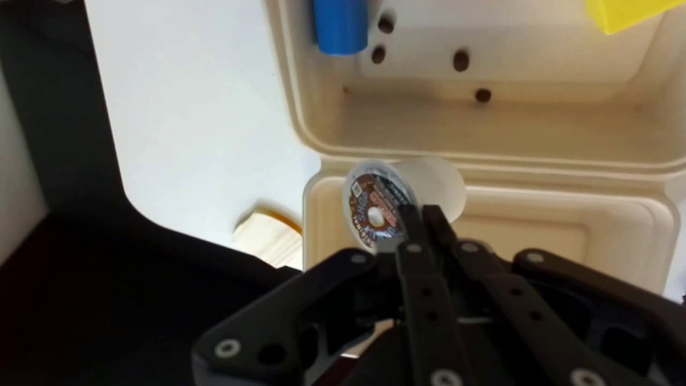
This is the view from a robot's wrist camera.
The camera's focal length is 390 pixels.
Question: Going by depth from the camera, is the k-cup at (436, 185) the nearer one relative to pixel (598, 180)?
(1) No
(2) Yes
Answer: (2)

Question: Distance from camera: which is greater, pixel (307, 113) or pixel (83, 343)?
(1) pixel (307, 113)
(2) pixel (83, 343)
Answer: (2)

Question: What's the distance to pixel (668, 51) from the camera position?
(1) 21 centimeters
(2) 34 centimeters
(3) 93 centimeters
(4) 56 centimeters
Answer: (1)

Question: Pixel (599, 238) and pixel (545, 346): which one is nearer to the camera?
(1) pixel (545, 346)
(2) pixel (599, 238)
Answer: (1)

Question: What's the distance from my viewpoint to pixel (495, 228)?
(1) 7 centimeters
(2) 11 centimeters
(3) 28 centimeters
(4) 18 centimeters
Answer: (3)

